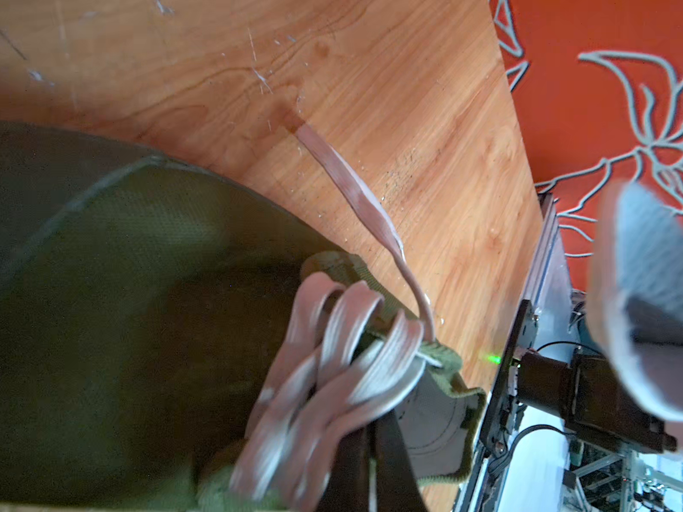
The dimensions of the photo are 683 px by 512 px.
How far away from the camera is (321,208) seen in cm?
17.6

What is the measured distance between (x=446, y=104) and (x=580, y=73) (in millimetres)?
267

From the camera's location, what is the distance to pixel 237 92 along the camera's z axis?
0.472ft

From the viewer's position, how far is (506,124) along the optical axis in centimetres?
34.5

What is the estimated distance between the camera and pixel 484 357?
32.6cm

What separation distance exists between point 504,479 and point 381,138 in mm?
450

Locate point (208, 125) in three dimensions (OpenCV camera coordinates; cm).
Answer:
(-5.9, -5.6, 13.7)

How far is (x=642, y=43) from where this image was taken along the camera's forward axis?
0.300m

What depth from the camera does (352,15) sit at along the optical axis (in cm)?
18.5

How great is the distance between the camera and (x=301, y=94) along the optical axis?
165 mm

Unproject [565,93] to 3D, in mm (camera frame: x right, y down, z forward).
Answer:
(326, -222, 381)

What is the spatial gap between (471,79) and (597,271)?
26.3 centimetres

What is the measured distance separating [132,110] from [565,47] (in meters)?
0.488

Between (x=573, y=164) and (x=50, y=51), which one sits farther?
(x=573, y=164)

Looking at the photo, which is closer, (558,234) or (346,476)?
(346,476)

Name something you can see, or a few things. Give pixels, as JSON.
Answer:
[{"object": "laces", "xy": [334, 355]}]

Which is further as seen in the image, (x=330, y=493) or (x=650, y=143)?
(x=650, y=143)

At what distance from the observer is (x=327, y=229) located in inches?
7.06
